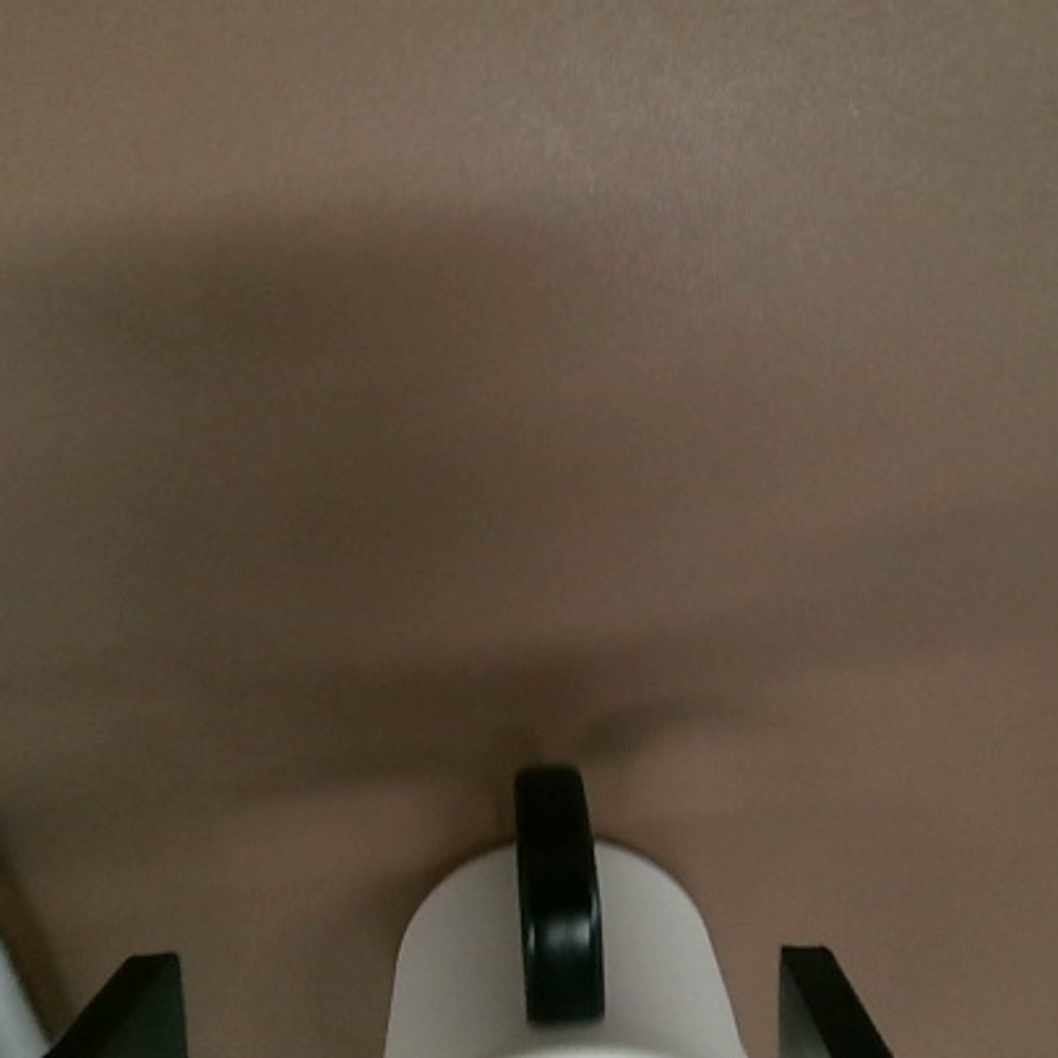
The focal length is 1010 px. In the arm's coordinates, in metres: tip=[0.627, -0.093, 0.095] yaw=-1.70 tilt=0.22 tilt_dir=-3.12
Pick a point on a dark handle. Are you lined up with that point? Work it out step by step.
Dark handle: at (551, 803)
Spot straight below the gripper: (488, 702)
Offset right in the image ≈ 0.014 m
Offset up in the image ≈ -0.008 m
Image right, in the arm's axes = (cos(yaw), sin(yaw)) = (cos(-1.70), sin(-1.70)) = (-0.129, -0.992)
Image up, in the arm's axes = (-sin(yaw), cos(yaw)) = (0.992, -0.129)
Move = offset right × image right + offset up × image up = 0.014 × (-0.129, -0.992) + (-0.008) × (0.992, -0.129) = (-0.010, -0.013) m
Goal = tip + move = (0.627, -0.093) + (-0.010, -0.013) = (0.617, -0.106) m
Length of the move = √((-0.010)² + (-0.013)²) = 0.016 m
Lined up (within 0.02 m)? 0.016 < 0.02, so yes
